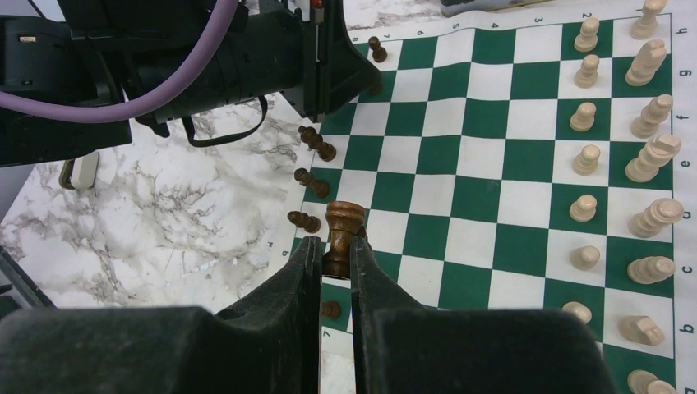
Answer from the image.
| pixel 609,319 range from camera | 24.0 cm |
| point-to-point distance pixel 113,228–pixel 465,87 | 46.8 cm |
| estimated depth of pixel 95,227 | 48.8 cm |
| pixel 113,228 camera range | 47.2 cm |
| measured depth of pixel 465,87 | 32.9 cm |
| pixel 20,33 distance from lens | 19.9 cm |
